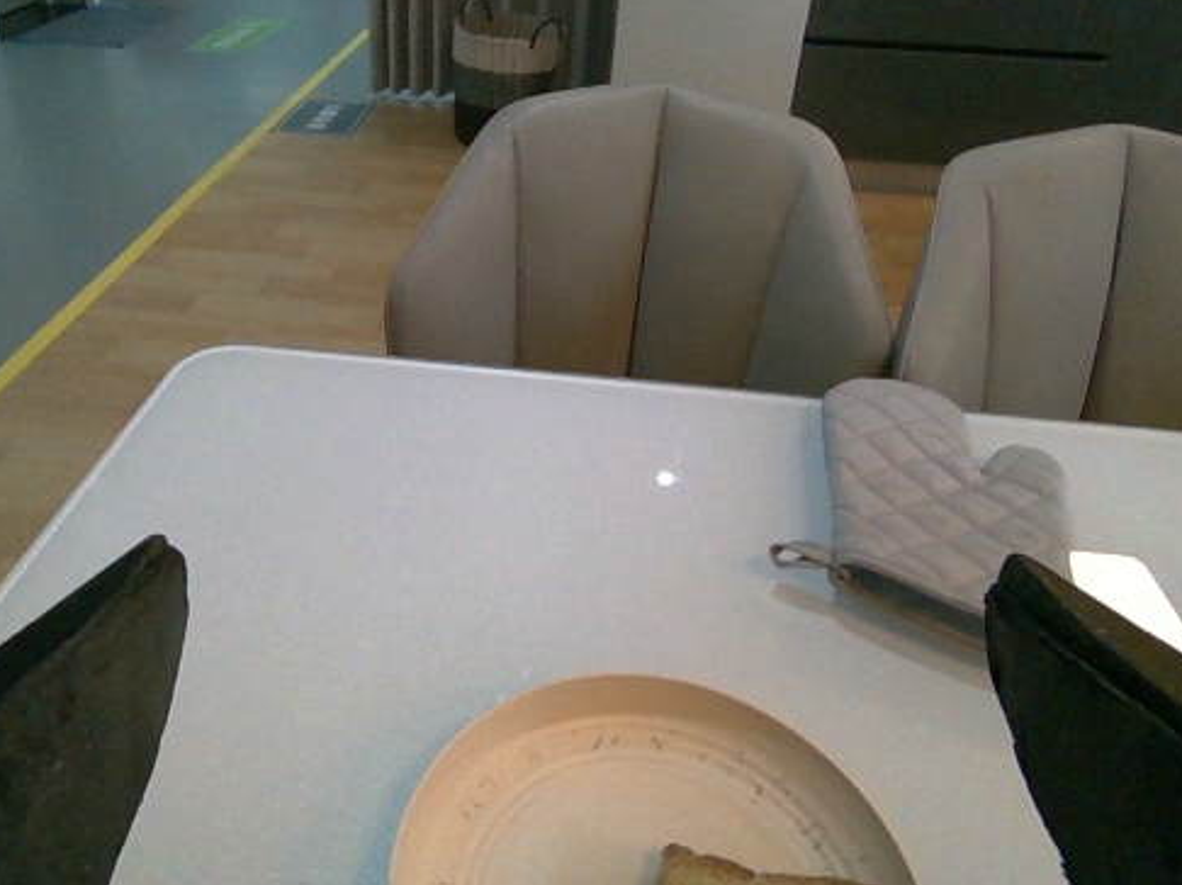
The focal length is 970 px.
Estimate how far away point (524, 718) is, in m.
0.48
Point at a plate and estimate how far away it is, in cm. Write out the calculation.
Location: (567, 810)
Endpoints: (407, 809), (871, 809)
Apparent size = 871 - 407 = 464 px
Physical size ≈ 20.9 cm
Distance = focal length * physical size / apparent size = 970 * 20.9 / 464 = 43.7 cm
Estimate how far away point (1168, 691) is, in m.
0.08
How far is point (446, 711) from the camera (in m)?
0.52
